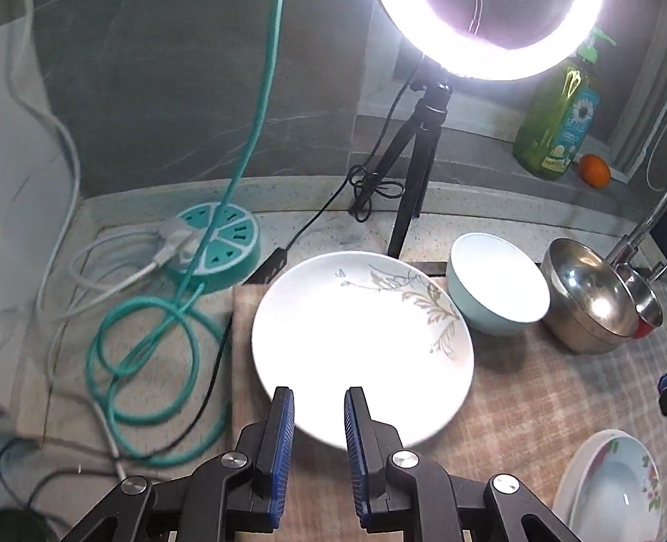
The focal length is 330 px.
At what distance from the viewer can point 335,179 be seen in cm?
41.2

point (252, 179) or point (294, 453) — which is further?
point (252, 179)

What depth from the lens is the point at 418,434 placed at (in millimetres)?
204

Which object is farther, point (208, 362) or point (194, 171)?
point (194, 171)

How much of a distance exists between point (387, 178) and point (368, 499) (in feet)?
1.332

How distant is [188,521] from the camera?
0.050 meters

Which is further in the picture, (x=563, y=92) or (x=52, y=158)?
(x=563, y=92)

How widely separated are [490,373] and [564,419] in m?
0.103

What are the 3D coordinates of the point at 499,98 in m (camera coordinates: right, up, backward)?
(0.290, 0.310, -0.473)

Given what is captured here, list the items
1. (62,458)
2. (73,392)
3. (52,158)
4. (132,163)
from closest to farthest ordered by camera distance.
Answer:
(62,458)
(73,392)
(52,158)
(132,163)

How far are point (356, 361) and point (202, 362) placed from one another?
0.142 m

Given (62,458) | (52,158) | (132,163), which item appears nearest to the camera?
(62,458)

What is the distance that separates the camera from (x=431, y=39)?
21.4cm

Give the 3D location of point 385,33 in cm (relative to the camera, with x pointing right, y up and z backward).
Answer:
(7.6, 33.7, -37.4)

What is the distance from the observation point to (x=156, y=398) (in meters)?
0.251

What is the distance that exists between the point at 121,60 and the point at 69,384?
338 millimetres

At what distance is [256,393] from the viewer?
235 millimetres

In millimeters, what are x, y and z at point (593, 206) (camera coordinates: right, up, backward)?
(521, 149, -505)

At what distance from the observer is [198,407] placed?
253 mm

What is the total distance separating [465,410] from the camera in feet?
0.817

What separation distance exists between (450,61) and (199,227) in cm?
31.1

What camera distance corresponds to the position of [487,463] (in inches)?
8.61

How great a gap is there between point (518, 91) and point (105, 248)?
695 millimetres
